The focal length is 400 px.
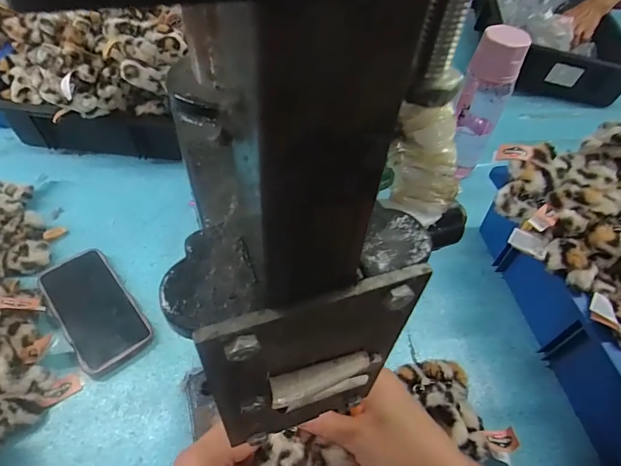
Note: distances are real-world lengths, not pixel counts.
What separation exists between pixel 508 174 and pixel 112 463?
1.837 ft

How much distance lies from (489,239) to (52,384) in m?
0.59

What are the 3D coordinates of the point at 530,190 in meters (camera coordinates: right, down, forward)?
(0.269, -0.052, 0.492)

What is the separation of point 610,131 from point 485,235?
0.20 m

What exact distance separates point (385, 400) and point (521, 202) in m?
0.32

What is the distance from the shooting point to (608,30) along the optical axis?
1.02m

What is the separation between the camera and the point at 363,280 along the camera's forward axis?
13.1cm

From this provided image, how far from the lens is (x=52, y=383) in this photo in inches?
16.79

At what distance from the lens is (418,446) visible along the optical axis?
11.01 inches

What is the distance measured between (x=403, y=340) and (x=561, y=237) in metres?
0.22

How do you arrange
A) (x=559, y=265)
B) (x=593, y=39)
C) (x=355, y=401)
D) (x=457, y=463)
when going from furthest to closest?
1. (x=593, y=39)
2. (x=559, y=265)
3. (x=457, y=463)
4. (x=355, y=401)

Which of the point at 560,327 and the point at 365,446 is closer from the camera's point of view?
the point at 365,446

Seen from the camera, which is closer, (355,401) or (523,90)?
(355,401)

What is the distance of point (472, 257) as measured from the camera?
59.7 cm

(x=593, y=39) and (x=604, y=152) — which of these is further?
(x=593, y=39)

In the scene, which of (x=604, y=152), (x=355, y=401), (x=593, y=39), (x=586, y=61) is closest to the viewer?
(x=355, y=401)

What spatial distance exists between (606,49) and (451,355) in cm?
96.3

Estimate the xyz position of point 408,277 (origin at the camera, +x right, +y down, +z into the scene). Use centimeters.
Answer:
(3.3, 1.5, 13.2)

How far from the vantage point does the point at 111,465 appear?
0.40 meters

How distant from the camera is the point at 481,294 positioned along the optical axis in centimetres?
55.4

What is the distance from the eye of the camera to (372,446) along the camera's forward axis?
0.28 metres

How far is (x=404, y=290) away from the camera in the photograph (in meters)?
0.13

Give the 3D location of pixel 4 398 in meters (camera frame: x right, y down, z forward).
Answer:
(-0.305, 0.165, 0.399)
